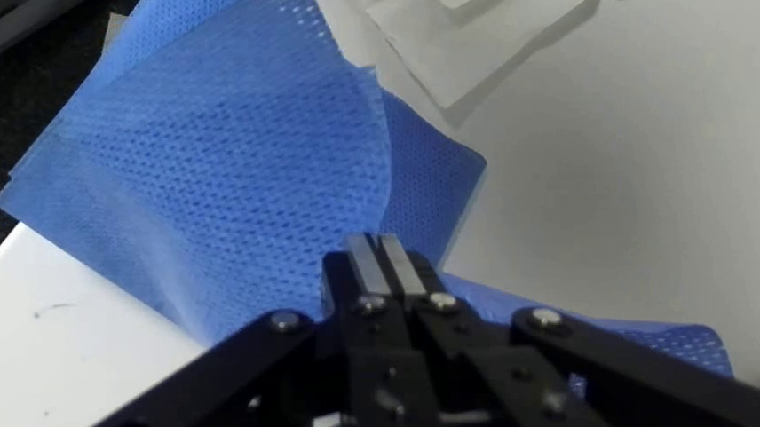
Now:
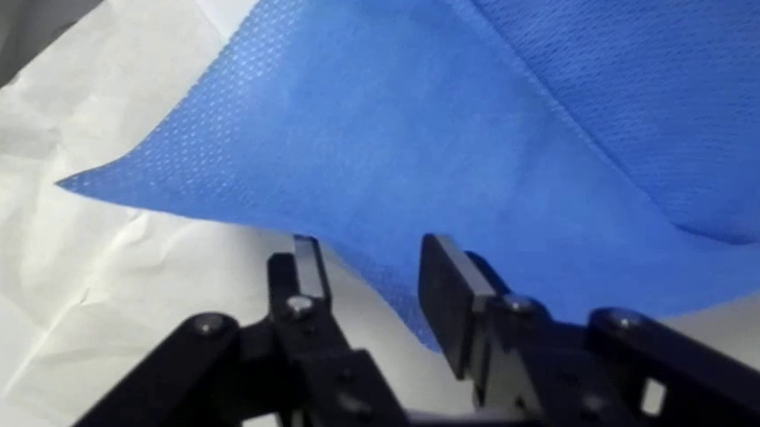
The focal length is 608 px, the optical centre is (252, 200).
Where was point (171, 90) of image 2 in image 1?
out of view
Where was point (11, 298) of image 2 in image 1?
out of view
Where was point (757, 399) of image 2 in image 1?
on the gripper
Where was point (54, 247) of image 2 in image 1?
out of view
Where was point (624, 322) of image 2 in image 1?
on the gripper
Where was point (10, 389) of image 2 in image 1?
out of view
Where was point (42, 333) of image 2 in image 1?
out of view
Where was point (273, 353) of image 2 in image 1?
on the gripper
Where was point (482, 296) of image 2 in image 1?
on the gripper
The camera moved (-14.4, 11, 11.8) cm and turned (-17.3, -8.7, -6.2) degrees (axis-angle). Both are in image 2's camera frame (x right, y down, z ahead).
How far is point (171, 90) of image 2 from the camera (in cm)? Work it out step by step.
In image 1: out of view, so can't triangulate
Depth by eye: about 25.7 cm
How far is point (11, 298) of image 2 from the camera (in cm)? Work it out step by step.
In image 1: out of view, so can't triangulate
Depth by eye: about 28.6 cm
